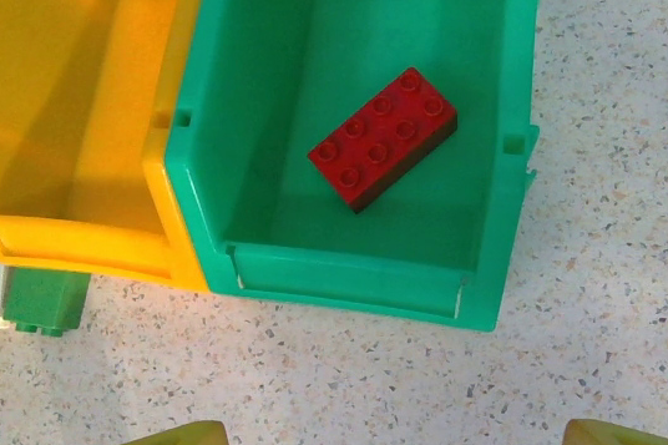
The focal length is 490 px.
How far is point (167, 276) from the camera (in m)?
0.202
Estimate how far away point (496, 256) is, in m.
0.175
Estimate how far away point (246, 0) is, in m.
0.191
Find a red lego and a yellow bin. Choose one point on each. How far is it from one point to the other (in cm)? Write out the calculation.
Red lego: at (398, 129), depth ≈ 21.7 cm
Yellow bin: at (90, 35), depth ≈ 27.2 cm
Gap in the image plane ≈ 18.6 cm
Depth gap = 27.2 − 21.7 = 5.5 cm
Distance = √(gap in the image plane² + depth gap²) = √(18.6² + 5.5²) = 19.4 cm
